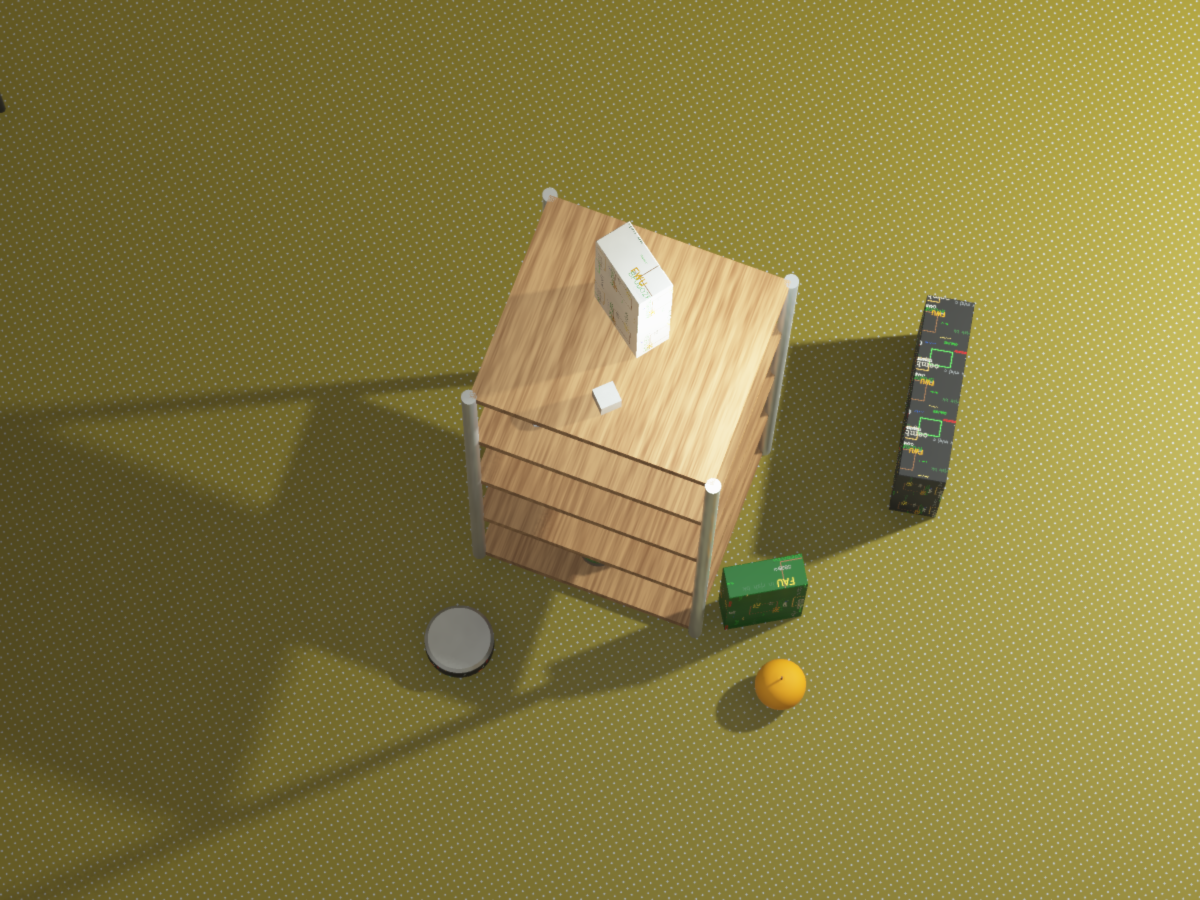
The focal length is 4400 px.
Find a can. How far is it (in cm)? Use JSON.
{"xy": [459, 641], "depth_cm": 537.0}
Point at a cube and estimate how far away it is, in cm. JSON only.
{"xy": [606, 398], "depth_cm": 477.1}
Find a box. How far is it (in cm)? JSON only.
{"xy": [762, 591], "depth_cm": 526.2}
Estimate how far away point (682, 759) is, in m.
5.367
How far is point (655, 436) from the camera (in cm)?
478.5
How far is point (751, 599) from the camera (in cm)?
528.5
